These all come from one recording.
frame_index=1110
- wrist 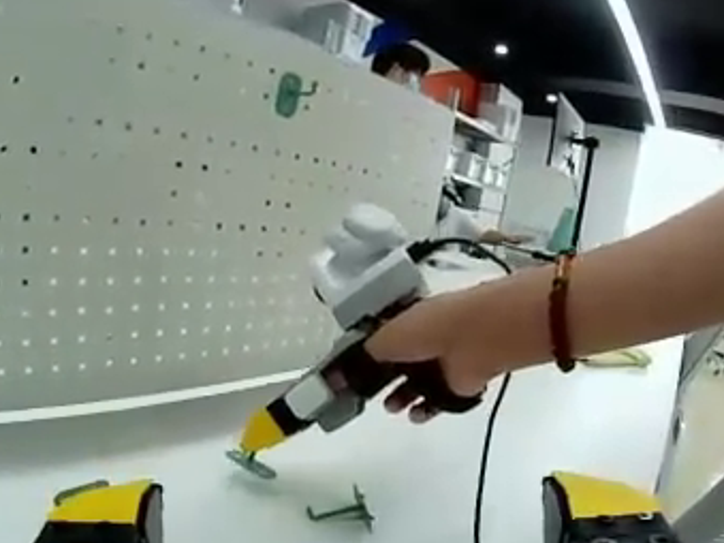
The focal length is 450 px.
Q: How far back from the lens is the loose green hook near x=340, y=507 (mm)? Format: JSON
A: {"result_mm": 317}
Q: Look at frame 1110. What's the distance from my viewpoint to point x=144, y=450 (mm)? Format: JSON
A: {"result_mm": 325}
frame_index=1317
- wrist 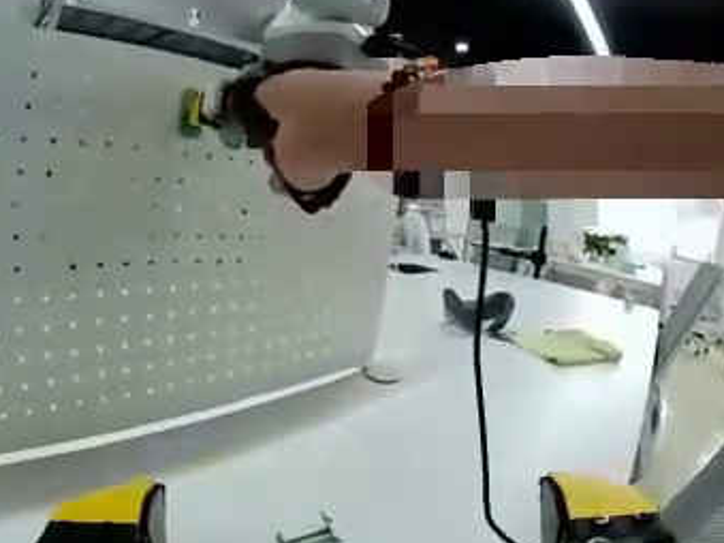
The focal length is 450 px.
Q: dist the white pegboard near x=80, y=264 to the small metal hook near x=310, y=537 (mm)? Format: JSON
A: {"result_mm": 292}
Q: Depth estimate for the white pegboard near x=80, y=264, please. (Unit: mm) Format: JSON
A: {"result_mm": 326}
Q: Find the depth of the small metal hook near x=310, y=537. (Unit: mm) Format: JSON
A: {"result_mm": 309}
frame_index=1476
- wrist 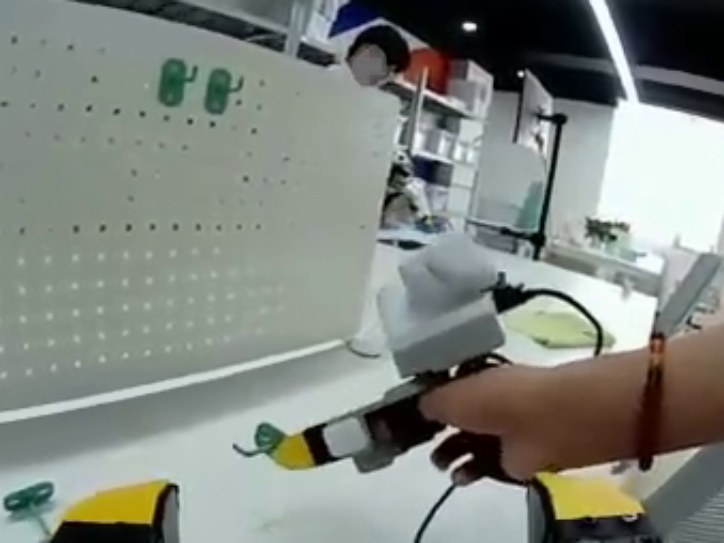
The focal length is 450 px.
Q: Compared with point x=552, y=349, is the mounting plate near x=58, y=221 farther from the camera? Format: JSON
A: {"result": false}
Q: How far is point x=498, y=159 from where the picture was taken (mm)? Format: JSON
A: {"result_mm": 5478}
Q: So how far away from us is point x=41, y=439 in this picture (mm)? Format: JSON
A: {"result_mm": 306}
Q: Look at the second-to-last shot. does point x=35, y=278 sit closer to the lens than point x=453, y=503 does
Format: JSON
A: {"result": true}
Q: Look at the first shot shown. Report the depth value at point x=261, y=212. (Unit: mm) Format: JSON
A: {"result_mm": 438}
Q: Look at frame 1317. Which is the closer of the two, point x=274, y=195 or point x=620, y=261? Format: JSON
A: {"result": "point x=274, y=195"}
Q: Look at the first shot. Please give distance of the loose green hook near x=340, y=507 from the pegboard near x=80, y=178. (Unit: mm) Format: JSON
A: {"result_mm": 328}
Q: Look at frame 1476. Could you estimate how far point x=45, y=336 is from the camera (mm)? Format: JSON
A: {"result_mm": 329}
